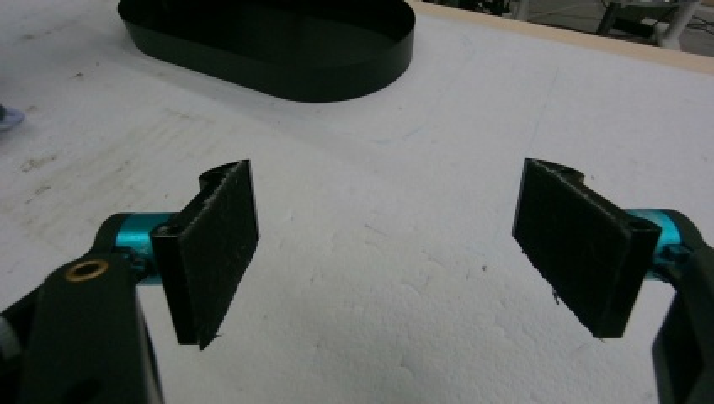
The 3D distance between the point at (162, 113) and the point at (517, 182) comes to 0.259 m.
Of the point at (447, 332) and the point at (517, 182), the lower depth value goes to the point at (447, 332).
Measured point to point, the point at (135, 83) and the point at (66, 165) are 0.101 m apart.
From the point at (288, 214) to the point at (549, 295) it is 0.140 m.
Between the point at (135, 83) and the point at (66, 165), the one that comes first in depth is the point at (66, 165).
